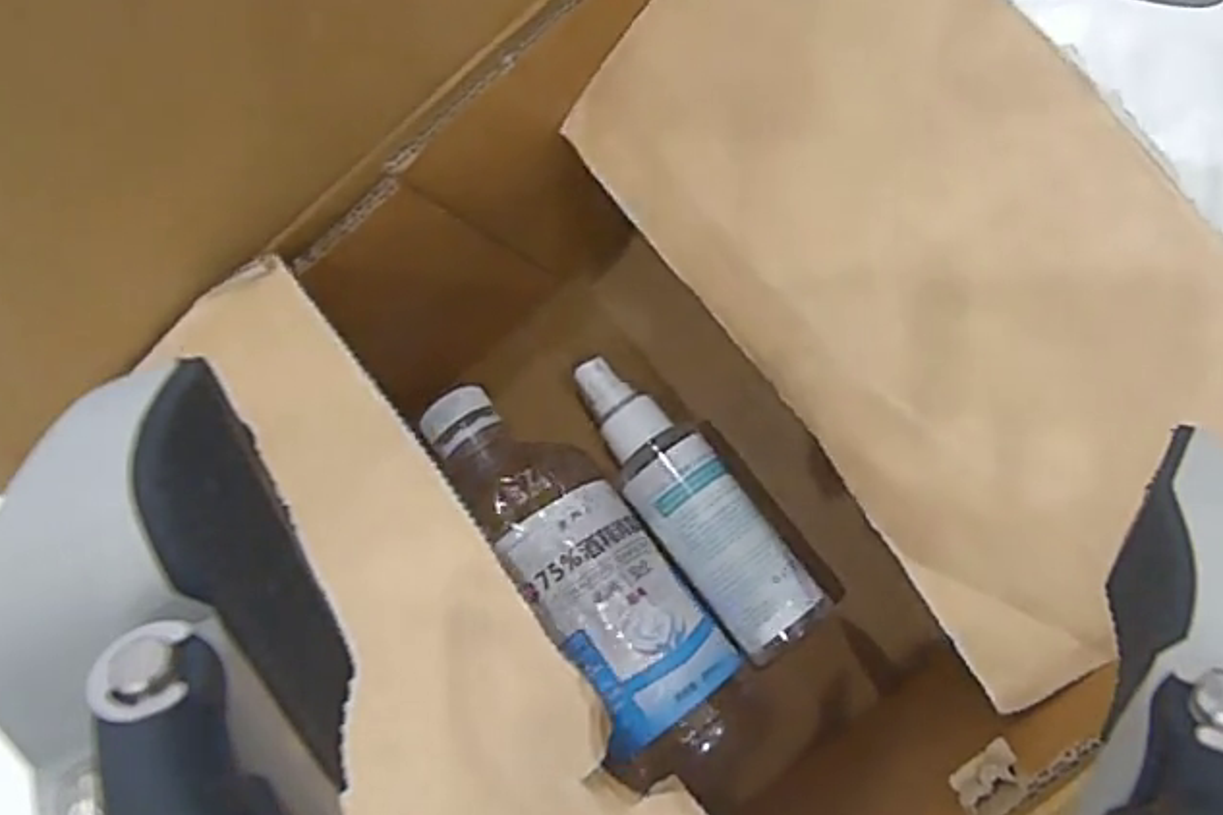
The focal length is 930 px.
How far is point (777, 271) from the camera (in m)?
0.27
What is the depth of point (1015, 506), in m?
0.25
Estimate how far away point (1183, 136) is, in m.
0.38
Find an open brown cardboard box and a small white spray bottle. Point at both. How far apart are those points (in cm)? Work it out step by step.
Open brown cardboard box: pixel (953, 194), depth ≈ 24.5 cm
Small white spray bottle: pixel (702, 524), depth ≈ 36.2 cm
Difference in the image plane ≈ 12.4 cm
Depth difference = 36.2 - 24.5 = 11.7 cm
Straight-line distance = √(difference in the image plane² + depth difference²) = √(12.4² + 11.7²) = 17.0 cm
